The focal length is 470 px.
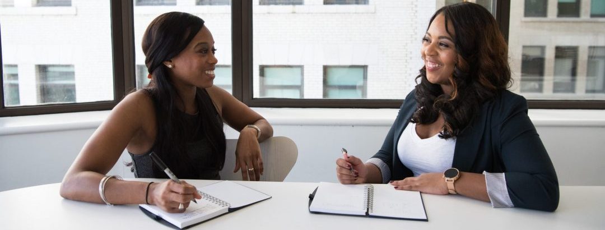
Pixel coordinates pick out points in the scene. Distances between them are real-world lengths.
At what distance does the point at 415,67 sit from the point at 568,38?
1.09 m

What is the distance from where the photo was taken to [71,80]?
3135 mm

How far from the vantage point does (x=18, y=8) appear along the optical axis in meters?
2.89

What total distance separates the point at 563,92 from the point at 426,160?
2229 millimetres

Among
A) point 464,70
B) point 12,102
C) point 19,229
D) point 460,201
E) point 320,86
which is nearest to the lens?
point 19,229

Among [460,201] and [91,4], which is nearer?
[460,201]

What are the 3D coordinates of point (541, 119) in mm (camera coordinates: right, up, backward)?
(1457, -29, -2887)

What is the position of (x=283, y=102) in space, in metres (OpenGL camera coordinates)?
(-0.14, 0.09, -3.42)

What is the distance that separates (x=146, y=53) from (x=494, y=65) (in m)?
1.30

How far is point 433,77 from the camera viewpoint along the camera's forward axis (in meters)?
1.75

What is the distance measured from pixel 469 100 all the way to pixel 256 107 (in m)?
1.99

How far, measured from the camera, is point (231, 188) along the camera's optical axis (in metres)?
1.52

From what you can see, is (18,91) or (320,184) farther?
(18,91)

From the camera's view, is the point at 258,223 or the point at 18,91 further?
the point at 18,91

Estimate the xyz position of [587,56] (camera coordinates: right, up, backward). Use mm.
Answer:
(2028, 416, -3363)

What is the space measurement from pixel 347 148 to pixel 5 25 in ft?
7.24

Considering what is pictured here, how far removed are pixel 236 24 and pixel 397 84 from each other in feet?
4.03

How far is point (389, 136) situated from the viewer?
1.98 metres

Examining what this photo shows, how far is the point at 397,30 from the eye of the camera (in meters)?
3.37

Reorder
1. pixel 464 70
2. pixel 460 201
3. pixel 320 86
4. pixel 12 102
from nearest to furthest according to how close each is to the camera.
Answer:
pixel 460 201 → pixel 464 70 → pixel 12 102 → pixel 320 86

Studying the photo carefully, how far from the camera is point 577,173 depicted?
115 inches

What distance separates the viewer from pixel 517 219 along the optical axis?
127cm

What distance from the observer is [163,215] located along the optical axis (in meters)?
1.25
